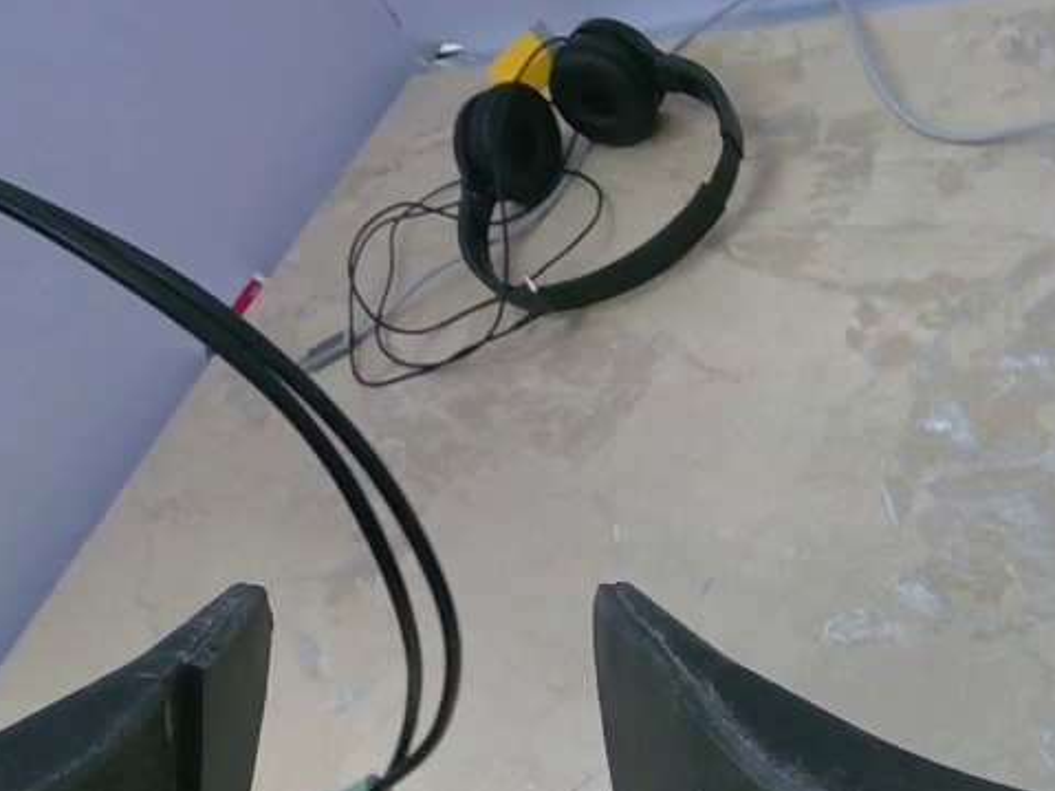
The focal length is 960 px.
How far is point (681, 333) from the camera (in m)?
0.464
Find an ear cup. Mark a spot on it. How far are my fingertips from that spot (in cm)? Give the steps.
Where the fingertips would meet: pixel (430, 602), depth ≈ 15.0 cm
Ear cup: pixel (509, 148), depth ≈ 55.7 cm
Forward = object depth − fingertip depth = 55.7 − 15.0 = 40.7 cm
Right of the fingertips ≈ 4.2 cm
Down from the fingertips ≈ -22.3 cm
Distance = √(forward² + right² + down²) = √(40.7² + 4.2² + (-22.3)²) = 46.6 cm
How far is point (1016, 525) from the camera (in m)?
0.328
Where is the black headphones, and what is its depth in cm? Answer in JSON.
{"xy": [613, 71], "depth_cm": 52.2}
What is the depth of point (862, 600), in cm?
34.6
